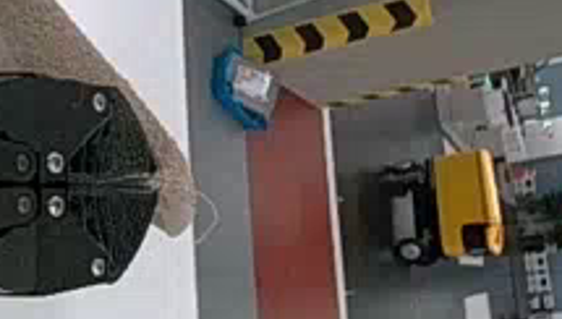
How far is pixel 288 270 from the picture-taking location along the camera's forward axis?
8.256ft

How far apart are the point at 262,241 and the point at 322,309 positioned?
651mm

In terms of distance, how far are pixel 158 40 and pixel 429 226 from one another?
12.275 ft

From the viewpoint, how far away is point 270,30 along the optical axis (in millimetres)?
2333

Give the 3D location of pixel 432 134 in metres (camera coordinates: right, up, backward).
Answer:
(1.653, 0.268, -6.023)

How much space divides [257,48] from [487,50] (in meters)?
0.992

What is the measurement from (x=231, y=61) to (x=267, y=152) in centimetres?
50.8

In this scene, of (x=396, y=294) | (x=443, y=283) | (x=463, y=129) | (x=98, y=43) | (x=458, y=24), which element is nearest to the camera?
(x=98, y=43)

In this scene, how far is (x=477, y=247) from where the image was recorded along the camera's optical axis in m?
3.712

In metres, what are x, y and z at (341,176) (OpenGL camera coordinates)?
(0.363, -0.102, -3.327)

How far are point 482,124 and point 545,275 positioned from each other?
8.792 meters

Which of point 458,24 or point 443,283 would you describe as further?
point 443,283

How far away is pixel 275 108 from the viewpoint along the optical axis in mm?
2677

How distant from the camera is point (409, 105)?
208.45 inches

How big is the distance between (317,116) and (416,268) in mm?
1984

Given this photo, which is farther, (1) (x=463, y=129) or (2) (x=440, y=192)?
(1) (x=463, y=129)

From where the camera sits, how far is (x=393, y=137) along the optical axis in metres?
4.567

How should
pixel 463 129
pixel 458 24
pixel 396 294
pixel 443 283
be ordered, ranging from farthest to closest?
1. pixel 463 129
2. pixel 443 283
3. pixel 396 294
4. pixel 458 24

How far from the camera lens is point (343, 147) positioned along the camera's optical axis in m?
3.448

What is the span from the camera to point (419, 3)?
2.066m

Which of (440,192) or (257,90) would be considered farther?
(440,192)

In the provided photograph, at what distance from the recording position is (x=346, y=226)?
3.266 meters

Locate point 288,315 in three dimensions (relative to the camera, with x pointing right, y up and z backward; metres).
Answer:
(0.040, -0.674, -2.446)
